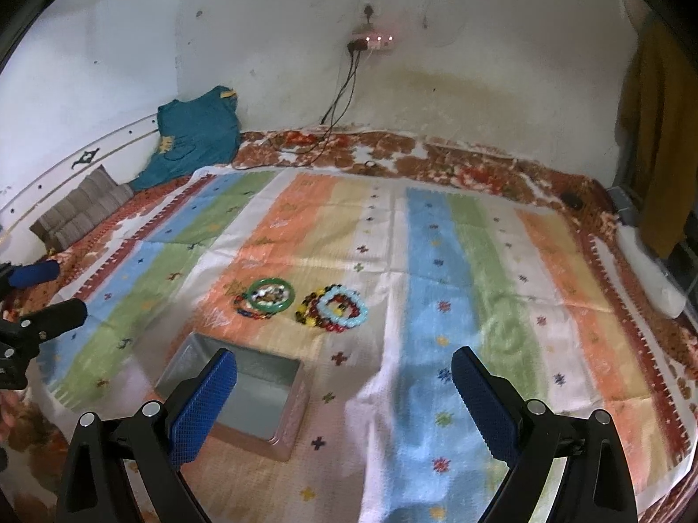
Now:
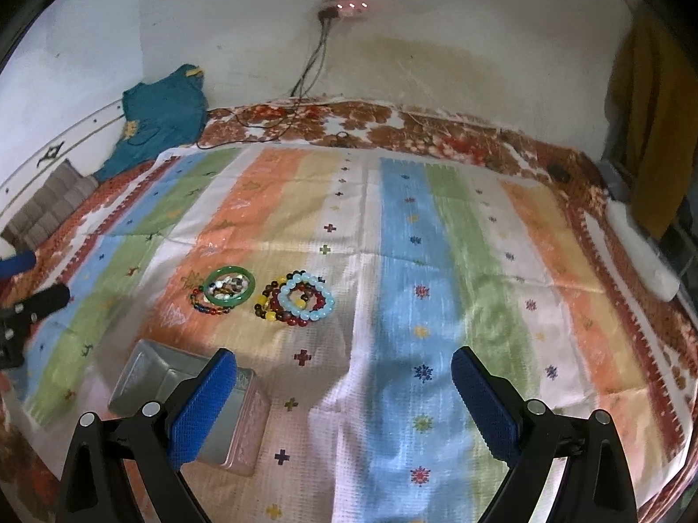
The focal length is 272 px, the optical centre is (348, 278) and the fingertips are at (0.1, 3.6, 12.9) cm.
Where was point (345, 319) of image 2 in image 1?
[377, 327]
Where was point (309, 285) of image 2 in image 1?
[346, 297]
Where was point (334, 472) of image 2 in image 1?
[365, 457]
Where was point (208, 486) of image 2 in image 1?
[244, 470]
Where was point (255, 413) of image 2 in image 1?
[299, 401]
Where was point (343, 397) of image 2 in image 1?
[376, 392]
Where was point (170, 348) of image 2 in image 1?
[219, 343]
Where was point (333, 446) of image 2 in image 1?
[365, 434]
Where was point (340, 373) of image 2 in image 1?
[372, 373]
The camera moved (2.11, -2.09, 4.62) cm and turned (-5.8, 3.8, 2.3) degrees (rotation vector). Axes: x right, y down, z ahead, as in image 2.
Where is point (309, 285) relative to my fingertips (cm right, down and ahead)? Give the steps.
In image 1: (346, 297)
Lens distortion: small
Without the rotation = (346, 297) rotated by (5.8, -3.8, -2.3) degrees = (328, 270)
Shift in x = 328 − 309 = 19 px
Pixels from centre = 328 − 348 = -20 px
Depth = (focal length × move right − pixels from centre × move ahead) / shift = (272 × 2.11 − (-20) × 4.62) / 19 = (573.92 − (-92.4)) / 19 = 666.32 / 19 = 35.1 cm
Right of the camera = (x − centre x) × depth / focal length = (309 − 348) × 35.1 / 272 = -5.0 cm
Down from the camera = (y − centre y) × depth / focal length = (285 − 278) × 35.1 / 272 = 0.9 cm
Offset = (right, down, depth) − fingertips = (-5.0, 0.9, 35.1) − (0.1, 3.6, 12.9) = (-5.1, -2.7, 22.2) cm
If I closed now, would that point be between the fingertips? no
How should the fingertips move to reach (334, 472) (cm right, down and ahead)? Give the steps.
In image 1: (365, 457)
Lens distortion: too large to triangulate
Depth by eye ≈ 19.5 cm
Right of the camera ≈ -1.3 cm
Down from the camera ≈ 17.1 cm
Offset = (right, down, depth) − fingertips = (-1.3, 17.1, 19.5) − (0.1, 3.6, 12.9) = (-1.4, 13.5, 6.6) cm
If I closed now, would that point be between the fingertips? no
